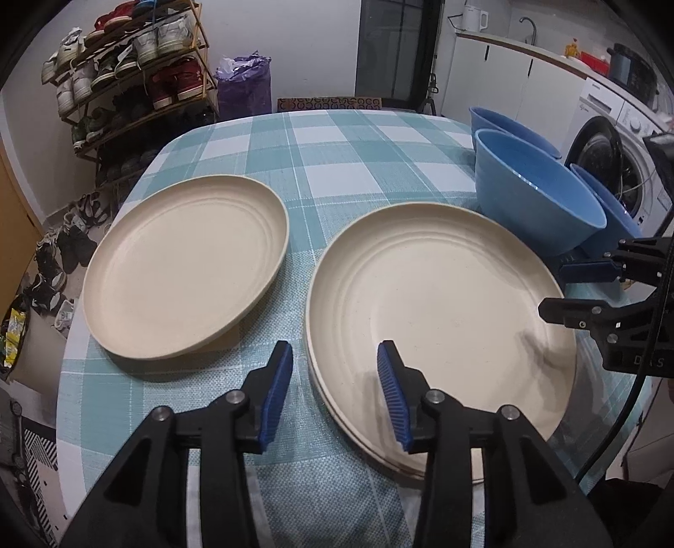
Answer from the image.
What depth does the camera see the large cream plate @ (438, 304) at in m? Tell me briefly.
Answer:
I'd say 0.171 m.
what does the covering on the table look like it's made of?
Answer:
it looks like woven fabric.
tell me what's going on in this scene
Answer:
black gripper fingers are held over a table with a checked cloth, where cream plates and blue bowls are set out. behind it there's a rack full of shoes and a purple bag by the wall. a counter with a washing machine is off to the right.
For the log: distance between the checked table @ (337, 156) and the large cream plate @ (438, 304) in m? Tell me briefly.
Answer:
The distance is about 0.242 m.
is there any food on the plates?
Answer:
no, the plates are empty.
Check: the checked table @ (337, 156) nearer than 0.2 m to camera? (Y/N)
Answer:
N
